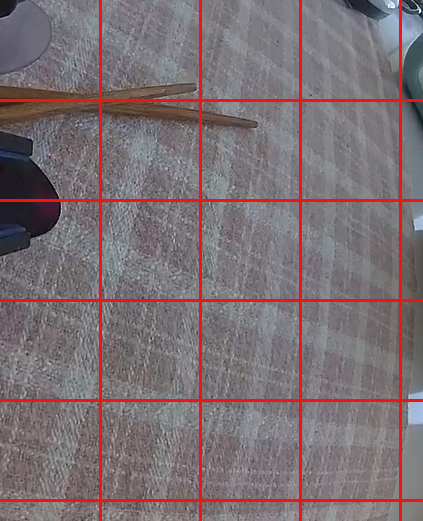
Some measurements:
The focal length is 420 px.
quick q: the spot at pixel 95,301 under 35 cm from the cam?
Yes.
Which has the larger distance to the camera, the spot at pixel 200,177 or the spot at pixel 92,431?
The spot at pixel 200,177.
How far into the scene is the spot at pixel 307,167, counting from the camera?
22.9 cm.
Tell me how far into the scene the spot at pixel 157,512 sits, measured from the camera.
13.9 cm.
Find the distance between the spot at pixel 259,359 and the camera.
18.1 cm.
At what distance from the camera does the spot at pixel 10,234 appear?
9.7 cm.
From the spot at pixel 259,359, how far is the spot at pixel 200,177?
8.5 cm.
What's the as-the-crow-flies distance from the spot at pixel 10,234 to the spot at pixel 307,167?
17.6 cm.
